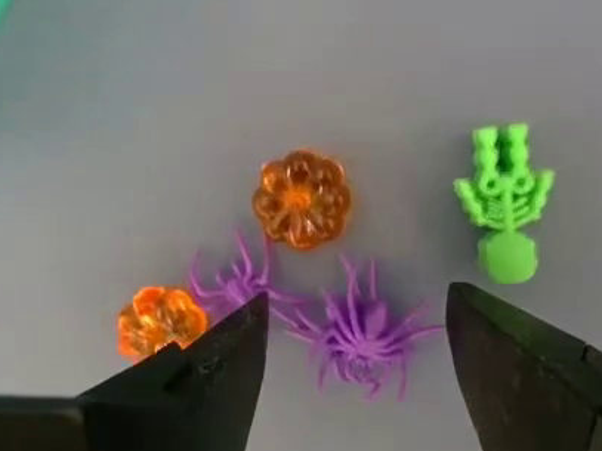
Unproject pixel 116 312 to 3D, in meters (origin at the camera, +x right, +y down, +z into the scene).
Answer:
(-0.051, 0.024, 0.132)

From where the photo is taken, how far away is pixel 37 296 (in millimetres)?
135

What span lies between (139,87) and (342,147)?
54mm

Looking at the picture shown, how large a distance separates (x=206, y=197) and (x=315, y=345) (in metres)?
0.048

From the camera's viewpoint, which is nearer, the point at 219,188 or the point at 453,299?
the point at 453,299

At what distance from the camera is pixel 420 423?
124 millimetres

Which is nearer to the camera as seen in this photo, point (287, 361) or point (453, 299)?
point (453, 299)

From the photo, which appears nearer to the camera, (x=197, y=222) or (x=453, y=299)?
(x=453, y=299)

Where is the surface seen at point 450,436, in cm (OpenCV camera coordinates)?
(3.8, 5.4, 12.3)

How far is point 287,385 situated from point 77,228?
0.071 metres

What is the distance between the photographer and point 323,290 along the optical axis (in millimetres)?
122

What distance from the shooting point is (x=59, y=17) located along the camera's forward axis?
122mm

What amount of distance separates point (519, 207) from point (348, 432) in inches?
2.84

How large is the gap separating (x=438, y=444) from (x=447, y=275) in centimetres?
4.5

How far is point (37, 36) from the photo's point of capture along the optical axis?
0.124 metres

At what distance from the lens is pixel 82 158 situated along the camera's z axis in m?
0.127

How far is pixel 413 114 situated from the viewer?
113 mm

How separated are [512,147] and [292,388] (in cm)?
8.1

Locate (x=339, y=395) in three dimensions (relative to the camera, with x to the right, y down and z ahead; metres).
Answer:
(0.010, 0.045, 0.126)

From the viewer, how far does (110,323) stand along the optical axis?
0.133 m

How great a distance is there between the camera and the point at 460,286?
0.103 metres
